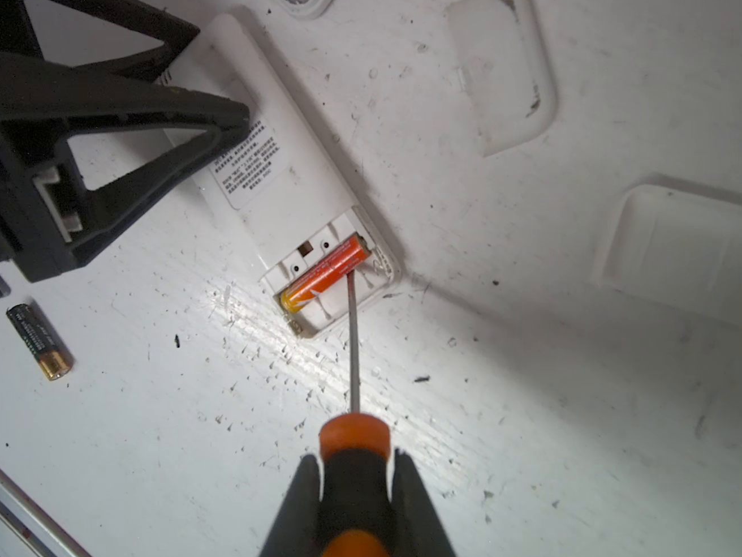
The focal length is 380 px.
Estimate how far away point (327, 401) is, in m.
0.171
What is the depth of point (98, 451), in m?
0.205
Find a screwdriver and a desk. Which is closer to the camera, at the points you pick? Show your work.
Screwdriver: pixel (354, 432), depth ≈ 8.5 cm
Desk: pixel (580, 451), depth ≈ 14.6 cm
Comparison: 8.5 < 14.6
Closer: screwdriver
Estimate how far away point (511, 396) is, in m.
0.151
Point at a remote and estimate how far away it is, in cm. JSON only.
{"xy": [304, 145], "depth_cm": 15.0}
